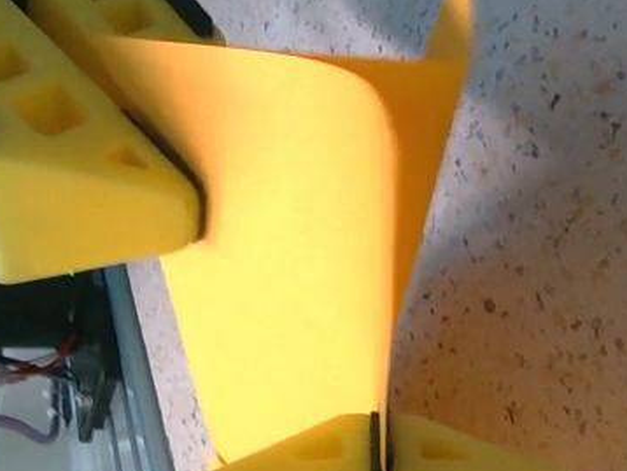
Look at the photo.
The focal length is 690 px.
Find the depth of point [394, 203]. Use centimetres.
10.0 cm
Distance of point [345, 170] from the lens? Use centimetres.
10.2 cm
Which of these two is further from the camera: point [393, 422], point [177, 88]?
point [177, 88]
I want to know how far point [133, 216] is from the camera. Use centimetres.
12.2 cm
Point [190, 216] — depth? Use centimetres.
12.5 cm
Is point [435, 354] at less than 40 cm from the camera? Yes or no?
yes
